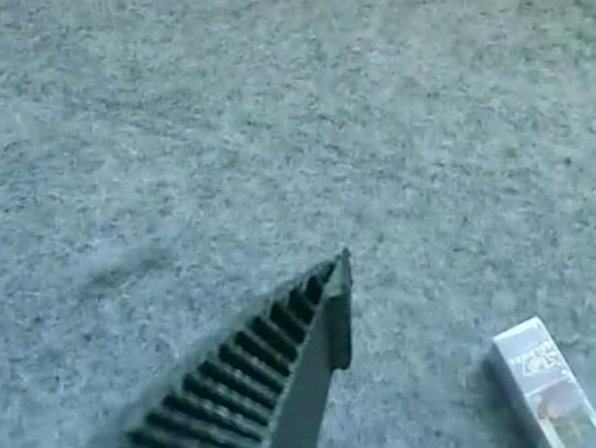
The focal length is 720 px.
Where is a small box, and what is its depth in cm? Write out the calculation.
Location: (555, 412)
Edge pixels: (536, 444), (593, 411)
Apparent size = √((593 - 536)² + (444 - 411)²) = 66 px
Actual size ≈ 1.7 cm
Distance = focal length × actual size / apparent size = 720 × 1.7 / 66 = 18.5 cm
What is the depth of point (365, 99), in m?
0.27
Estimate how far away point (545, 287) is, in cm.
22.5
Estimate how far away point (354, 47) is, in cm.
28.0
